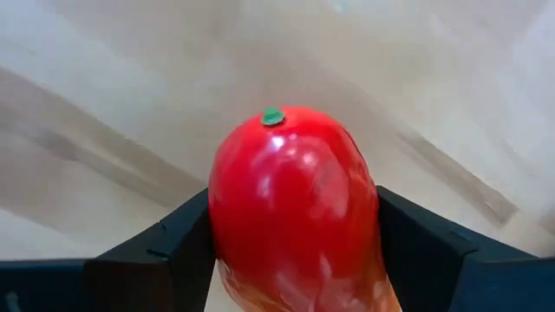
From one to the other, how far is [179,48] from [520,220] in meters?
0.203

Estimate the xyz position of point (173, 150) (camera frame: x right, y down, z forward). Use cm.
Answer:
(-4.6, -0.4, 13.2)

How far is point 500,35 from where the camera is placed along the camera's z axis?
0.132 meters

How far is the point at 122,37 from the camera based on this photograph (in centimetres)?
11.8

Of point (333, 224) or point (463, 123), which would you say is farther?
point (463, 123)

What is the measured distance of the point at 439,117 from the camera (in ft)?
0.457

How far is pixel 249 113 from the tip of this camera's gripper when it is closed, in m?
0.049

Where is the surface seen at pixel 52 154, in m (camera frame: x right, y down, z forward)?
(-0.100, -0.001, 0.127)

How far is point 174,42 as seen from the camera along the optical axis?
120 mm

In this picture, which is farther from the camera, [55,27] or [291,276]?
[55,27]

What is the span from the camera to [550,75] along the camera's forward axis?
5.48 inches

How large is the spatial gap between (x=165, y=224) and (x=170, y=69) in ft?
0.246

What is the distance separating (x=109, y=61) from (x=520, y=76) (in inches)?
7.57

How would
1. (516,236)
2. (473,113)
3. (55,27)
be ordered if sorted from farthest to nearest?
(516,236) → (473,113) → (55,27)

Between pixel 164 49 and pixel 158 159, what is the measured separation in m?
0.049

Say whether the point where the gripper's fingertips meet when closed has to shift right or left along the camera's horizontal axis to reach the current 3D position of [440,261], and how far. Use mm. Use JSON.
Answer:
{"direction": "right", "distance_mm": 30}

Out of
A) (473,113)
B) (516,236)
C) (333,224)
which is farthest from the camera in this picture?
(516,236)

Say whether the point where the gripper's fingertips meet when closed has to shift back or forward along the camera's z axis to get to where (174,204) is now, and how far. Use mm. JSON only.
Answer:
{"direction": "forward", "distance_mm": 29}

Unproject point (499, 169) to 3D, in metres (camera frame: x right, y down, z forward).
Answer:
(0.121, 0.006, 0.150)

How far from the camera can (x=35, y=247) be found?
137 millimetres

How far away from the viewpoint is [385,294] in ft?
0.312

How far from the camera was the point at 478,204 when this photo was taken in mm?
154

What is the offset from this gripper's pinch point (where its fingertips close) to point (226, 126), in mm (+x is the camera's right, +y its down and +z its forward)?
(-32, -33, 22)

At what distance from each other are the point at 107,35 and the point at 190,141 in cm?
5.5

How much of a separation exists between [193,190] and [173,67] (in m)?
0.057

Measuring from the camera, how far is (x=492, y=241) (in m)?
0.065

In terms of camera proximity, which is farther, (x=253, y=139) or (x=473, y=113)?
(x=473, y=113)
